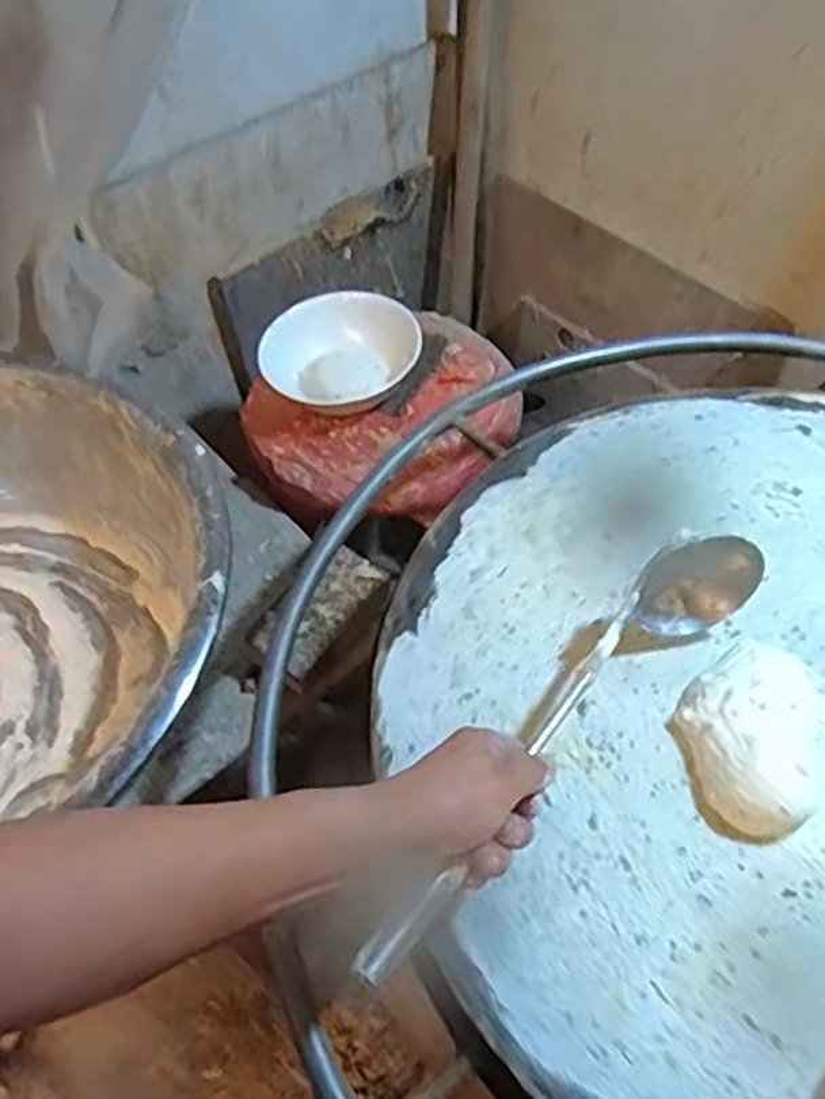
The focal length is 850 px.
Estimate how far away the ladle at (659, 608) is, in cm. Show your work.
Opposite edges: (755, 544), (351, 965)
True size ≈ 35.1 cm
Size in the image = √((755 − 351)² + (965 − 544)²) = 583 px
Depth = focal length × true size ÷ size in the image = 850 × 35.1 ÷ 583 = 51.2 cm
